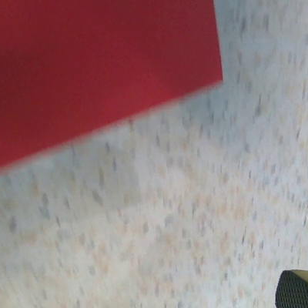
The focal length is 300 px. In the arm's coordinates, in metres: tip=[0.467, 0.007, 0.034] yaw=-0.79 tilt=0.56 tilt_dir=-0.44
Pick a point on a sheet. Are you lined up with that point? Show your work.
Sheet: at (37, 80)
Where the gripper would land: (102, 248)
Error right in the picture ≈ -0.019 m
Error up in the picture ≈ 0.061 m
Picture right, in the arm's axes = (cos(yaw), sin(yaw)) = (cos(-0.79), sin(-0.79)) = (0.704, -0.710)
Picture up, in the arm's axes = (-sin(yaw), cos(yaw)) = (0.710, 0.704)
Move = error right × picture right + error up × picture up = -0.019 × (0.704, -0.710) + 0.061 × (0.710, 0.704) = (0.030, 0.056) m
New position = tip + move = (0.467, 0.007) + (0.030, 0.056) = (0.497, 0.063) m
Length of the move = √(0.030² + 0.056²) = 0.064 m
Lined up (within 0.02 m)? 0.064 ≥ 0.02, so no
